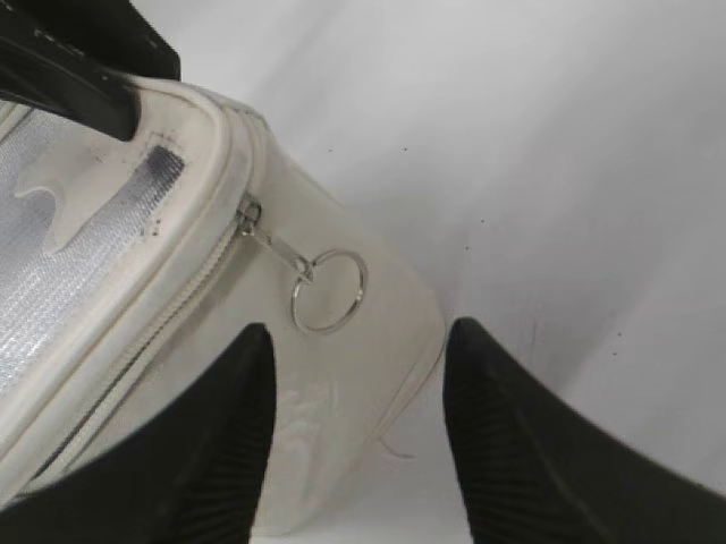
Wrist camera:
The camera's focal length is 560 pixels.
Q1. Quick one: is the cream zipper seen at x=170, y=312 leftward of the tool tip? Reply YES or NO.
A1. YES

Q2. What's the along-axis gap between the gripper tips and the cream zipper seen at x=170, y=312?
A2. 0.6 inches

